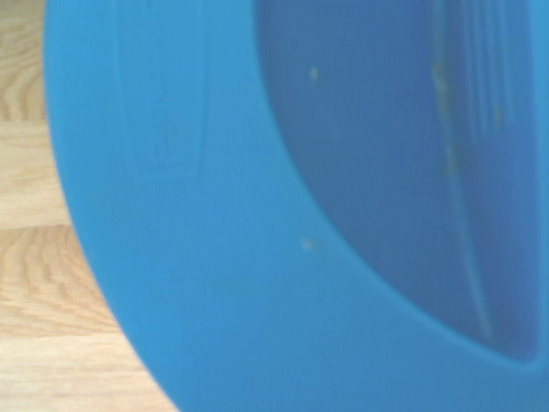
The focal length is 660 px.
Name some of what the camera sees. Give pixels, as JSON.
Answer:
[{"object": "blue lid", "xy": [223, 257]}]

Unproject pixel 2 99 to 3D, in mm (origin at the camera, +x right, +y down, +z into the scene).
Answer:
(-129, -51, 324)

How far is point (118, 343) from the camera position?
314mm

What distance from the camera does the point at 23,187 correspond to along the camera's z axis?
12.60 inches

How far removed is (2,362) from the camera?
0.31 meters

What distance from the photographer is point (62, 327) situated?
0.32m

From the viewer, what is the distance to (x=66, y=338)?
0.31 m

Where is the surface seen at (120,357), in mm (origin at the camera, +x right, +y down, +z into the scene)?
(-71, 70, 314)

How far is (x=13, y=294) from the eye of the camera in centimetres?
31.6

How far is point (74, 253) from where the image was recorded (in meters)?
0.32

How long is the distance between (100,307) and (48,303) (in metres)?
0.02

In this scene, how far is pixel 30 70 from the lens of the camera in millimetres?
325
